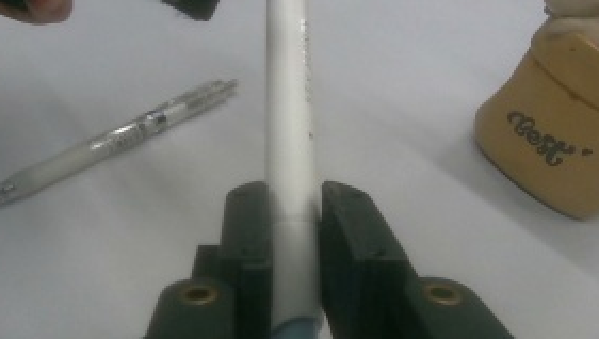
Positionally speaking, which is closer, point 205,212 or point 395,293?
point 395,293

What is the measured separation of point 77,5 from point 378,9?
0.226m

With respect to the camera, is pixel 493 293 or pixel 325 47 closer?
pixel 493 293

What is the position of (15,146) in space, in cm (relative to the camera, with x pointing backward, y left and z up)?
(-22.6, 14.6, 1.2)

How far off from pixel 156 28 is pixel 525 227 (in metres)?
0.257

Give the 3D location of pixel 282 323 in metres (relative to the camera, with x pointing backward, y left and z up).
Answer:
(-0.080, 0.003, -0.027)

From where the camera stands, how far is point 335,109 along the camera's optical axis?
276mm

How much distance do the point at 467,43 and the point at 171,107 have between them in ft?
0.725

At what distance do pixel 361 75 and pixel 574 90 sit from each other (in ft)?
0.419

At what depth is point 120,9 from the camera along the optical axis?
13.00 inches

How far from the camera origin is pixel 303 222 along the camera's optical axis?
8.7cm

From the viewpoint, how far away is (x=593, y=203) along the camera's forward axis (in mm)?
224

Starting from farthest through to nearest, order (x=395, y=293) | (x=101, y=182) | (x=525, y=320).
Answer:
(x=101, y=182), (x=525, y=320), (x=395, y=293)

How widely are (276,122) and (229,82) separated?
0.598ft

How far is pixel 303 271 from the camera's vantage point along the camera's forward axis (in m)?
0.083

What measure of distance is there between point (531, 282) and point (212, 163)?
0.156 meters

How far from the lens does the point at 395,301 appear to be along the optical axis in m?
0.071

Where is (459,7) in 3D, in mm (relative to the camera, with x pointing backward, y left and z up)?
(-386, -125, 128)

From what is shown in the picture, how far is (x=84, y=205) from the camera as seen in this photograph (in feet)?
0.675

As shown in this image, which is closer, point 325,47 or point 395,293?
point 395,293

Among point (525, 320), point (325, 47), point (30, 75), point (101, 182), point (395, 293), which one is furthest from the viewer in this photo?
point (325, 47)

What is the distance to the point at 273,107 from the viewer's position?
100 mm

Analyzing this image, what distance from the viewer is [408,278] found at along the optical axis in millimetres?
72
